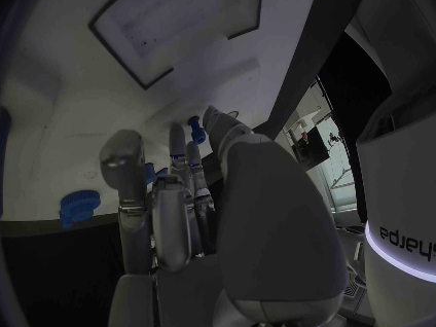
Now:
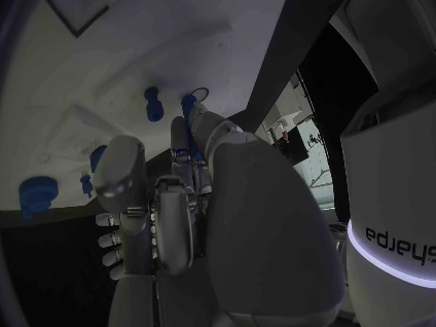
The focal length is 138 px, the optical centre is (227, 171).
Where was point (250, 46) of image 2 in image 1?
[273, 73]
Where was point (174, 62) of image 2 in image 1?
[213, 95]
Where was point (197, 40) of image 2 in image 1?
[232, 77]
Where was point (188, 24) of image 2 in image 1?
[225, 66]
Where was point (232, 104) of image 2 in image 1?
[257, 118]
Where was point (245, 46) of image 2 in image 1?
[269, 74]
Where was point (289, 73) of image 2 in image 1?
[306, 85]
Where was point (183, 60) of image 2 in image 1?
[220, 93]
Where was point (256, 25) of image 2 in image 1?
[278, 56]
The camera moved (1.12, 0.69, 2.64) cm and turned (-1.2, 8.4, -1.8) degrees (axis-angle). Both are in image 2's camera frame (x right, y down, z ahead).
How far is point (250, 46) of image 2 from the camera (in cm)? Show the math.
Same point in image 1: (273, 73)
Lens distortion: too large to triangulate
Depth ≈ 10.9 cm
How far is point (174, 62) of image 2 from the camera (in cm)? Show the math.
Same point in image 1: (213, 95)
Lens distortion: too large to triangulate
Depth ≈ 8.4 cm
